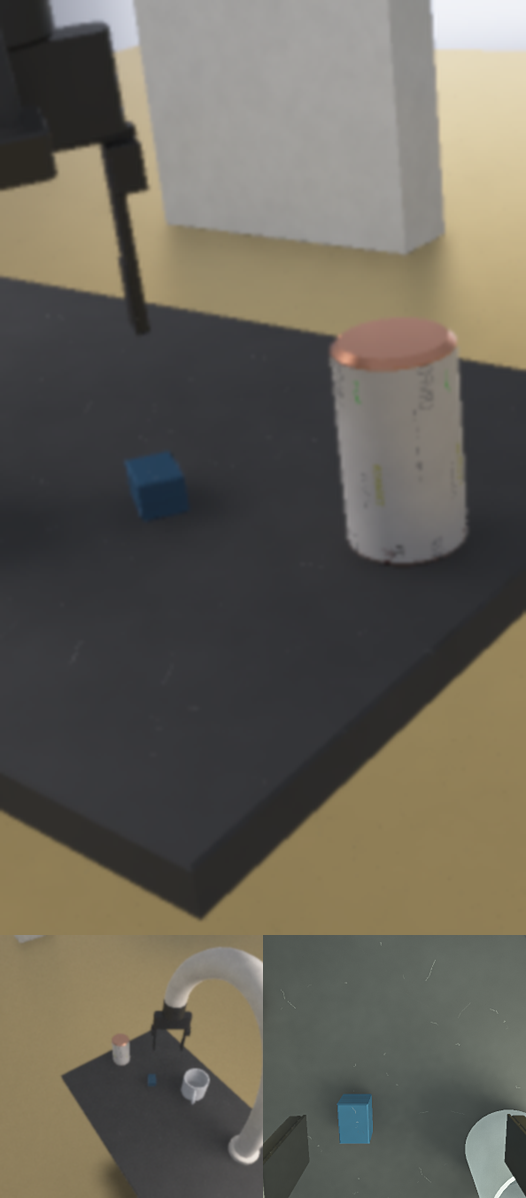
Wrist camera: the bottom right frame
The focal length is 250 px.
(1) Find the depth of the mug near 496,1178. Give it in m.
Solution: 0.196 metres.
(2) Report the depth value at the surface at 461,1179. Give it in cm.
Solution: I'd say 28.3 centimetres.
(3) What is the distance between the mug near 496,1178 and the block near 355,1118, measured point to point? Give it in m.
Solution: Just about 0.126 metres.
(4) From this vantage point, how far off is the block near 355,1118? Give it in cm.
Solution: 24.2 centimetres or so.
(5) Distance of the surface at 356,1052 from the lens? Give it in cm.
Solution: Its depth is about 24.9 centimetres.
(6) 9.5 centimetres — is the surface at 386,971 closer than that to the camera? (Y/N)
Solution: N
